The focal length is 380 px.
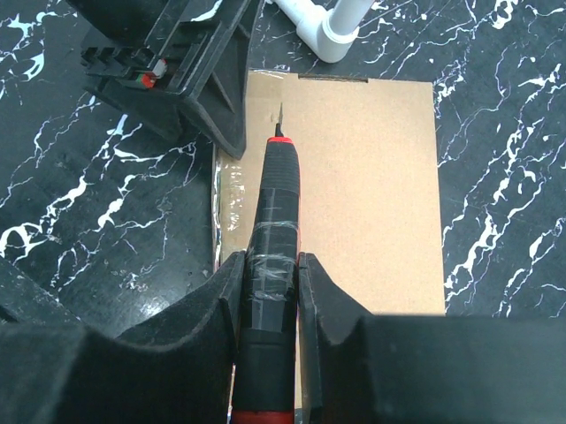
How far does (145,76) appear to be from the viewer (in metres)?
0.222

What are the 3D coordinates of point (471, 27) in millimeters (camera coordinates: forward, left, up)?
(412, -206, 201)

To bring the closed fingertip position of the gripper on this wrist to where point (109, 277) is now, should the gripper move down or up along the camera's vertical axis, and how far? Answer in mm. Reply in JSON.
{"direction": "down", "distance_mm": 37}

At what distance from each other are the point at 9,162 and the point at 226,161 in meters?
0.192

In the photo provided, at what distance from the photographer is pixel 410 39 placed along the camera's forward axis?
1.306 feet

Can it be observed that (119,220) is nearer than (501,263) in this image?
Yes

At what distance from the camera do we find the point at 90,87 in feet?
0.907

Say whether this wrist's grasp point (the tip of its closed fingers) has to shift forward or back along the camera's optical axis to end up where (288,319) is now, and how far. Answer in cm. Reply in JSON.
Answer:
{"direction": "back", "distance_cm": 2.9}

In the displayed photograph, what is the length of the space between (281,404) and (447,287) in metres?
0.317

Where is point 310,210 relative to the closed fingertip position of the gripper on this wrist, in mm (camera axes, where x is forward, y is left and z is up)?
(164, -27, 20)

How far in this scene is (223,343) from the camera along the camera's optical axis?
0.094 metres

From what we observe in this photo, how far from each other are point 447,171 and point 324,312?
350 millimetres

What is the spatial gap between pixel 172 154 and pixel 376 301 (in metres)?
0.220

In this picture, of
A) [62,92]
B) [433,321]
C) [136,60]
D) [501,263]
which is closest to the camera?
[433,321]

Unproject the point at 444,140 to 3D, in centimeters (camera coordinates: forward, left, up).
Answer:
(39.3, -16.7, 7.5)

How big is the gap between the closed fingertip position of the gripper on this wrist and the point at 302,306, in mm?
42

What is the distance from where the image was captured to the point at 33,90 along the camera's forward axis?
0.336 m

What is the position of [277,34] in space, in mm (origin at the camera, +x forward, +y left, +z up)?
(375, 5, 174)

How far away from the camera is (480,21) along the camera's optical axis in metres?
0.414

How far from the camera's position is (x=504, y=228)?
0.394 m

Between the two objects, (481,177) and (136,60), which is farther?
(481,177)

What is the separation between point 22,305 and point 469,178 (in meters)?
0.432

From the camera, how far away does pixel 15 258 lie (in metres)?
0.321

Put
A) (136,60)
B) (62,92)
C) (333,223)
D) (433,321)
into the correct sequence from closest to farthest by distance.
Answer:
(433,321)
(136,60)
(333,223)
(62,92)

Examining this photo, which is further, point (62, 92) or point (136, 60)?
point (62, 92)

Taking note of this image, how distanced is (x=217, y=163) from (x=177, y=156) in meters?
0.074

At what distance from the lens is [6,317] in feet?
1.048
